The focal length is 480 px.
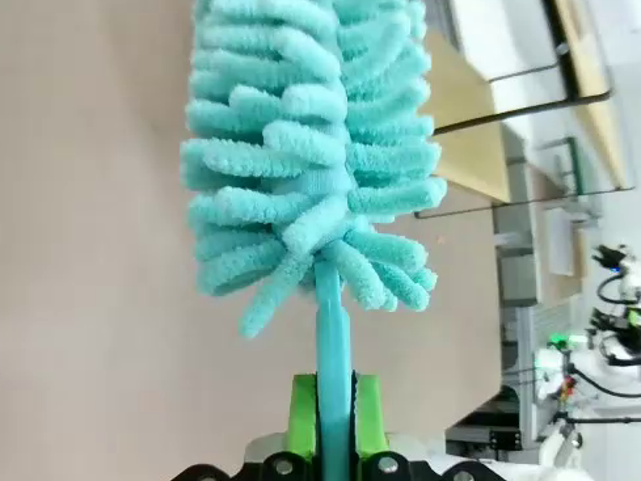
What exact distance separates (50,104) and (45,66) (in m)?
0.035

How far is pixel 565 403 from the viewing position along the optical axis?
220.3cm

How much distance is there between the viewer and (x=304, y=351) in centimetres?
53.9

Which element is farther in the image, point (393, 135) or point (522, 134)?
point (522, 134)

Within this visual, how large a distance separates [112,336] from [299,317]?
0.231 meters

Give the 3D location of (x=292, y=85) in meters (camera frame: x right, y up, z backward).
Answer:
(-0.007, 0.042, -0.124)

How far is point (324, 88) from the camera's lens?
12.1 cm

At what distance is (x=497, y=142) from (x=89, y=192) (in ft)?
1.846

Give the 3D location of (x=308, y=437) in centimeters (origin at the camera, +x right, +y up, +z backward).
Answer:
(-0.3, -5.0, -11.3)

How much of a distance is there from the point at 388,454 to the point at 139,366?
32.7cm

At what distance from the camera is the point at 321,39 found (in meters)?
0.127

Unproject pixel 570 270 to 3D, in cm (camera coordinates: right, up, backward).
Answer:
(120.6, -12.9, -207.2)

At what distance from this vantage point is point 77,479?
31.4cm

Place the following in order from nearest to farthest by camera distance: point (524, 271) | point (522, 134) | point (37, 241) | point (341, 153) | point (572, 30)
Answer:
point (341, 153) < point (572, 30) < point (37, 241) < point (522, 134) < point (524, 271)

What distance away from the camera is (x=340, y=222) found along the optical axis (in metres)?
0.127

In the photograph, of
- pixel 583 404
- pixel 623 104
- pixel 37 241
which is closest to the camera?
pixel 37 241

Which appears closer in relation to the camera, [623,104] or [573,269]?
[573,269]

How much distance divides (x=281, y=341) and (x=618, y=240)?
3278mm

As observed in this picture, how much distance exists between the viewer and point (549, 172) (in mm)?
2123

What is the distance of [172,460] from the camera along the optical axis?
386mm

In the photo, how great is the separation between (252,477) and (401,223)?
2.184 ft

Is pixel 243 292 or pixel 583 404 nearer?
pixel 243 292

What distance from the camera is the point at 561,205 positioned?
6.770 feet
